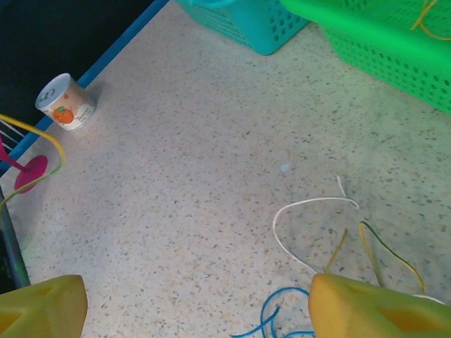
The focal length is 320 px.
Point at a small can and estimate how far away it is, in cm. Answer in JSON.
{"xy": [63, 100], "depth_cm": 49.0}
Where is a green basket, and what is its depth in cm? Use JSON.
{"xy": [384, 49], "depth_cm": 19.0}
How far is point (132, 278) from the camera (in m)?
0.311
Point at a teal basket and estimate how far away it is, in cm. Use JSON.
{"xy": [238, 6], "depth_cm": 30.5}
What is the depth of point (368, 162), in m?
0.252
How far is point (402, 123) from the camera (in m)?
0.255
